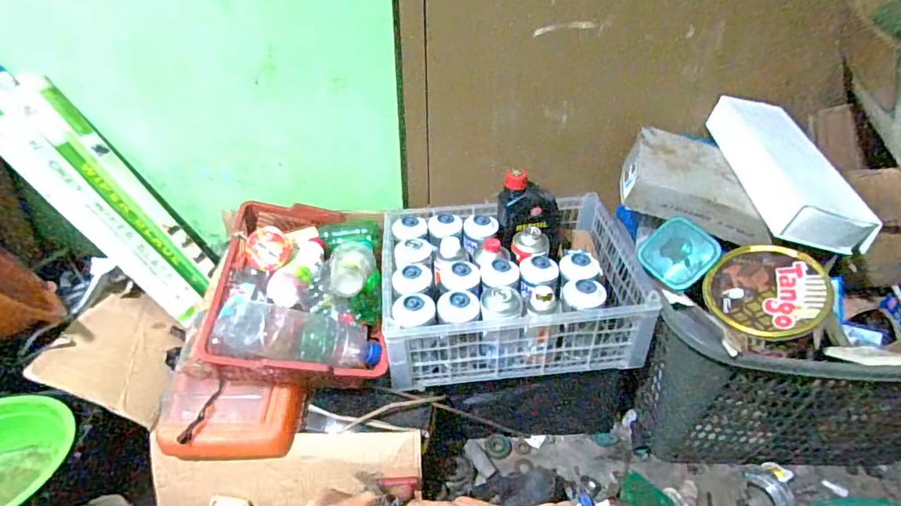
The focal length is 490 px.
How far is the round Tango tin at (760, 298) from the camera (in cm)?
68.4
